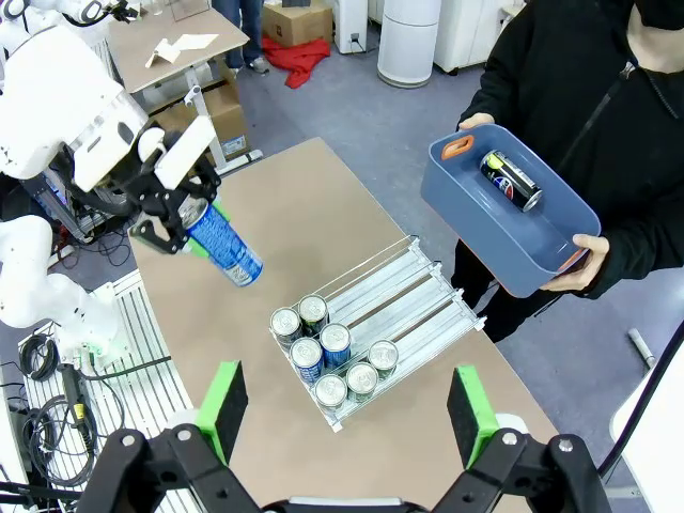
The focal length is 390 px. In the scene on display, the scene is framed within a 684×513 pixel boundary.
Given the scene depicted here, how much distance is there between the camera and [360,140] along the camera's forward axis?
2252 millimetres

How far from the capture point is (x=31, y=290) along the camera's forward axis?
23.45 inches

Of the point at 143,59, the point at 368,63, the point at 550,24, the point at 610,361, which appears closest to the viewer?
the point at 550,24

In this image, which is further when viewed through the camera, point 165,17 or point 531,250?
point 165,17

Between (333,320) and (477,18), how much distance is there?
245.0 cm

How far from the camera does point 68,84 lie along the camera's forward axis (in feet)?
0.91

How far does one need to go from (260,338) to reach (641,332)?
2.11 metres

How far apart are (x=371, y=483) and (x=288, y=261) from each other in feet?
1.65

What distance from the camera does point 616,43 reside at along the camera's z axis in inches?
16.34

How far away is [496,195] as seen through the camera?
65.6 cm

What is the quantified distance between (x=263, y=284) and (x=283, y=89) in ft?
7.01

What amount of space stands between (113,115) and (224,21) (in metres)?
1.72

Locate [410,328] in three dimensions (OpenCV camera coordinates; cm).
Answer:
(14.7, 12.9, 77.4)

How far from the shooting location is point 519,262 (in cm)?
51.2

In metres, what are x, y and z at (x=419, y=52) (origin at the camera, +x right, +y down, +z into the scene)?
(0.519, -1.386, 2.199)

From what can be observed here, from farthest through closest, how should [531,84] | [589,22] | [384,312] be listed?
[384,312] → [531,84] → [589,22]

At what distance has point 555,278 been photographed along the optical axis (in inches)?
21.22

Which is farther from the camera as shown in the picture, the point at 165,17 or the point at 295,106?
the point at 295,106

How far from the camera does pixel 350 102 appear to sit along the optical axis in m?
2.42

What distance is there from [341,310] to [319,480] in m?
0.35

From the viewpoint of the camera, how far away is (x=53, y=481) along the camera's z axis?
2.209 feet

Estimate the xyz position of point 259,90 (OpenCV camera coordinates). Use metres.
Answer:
(-0.577, -1.260, 2.521)

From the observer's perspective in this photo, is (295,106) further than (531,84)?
Yes
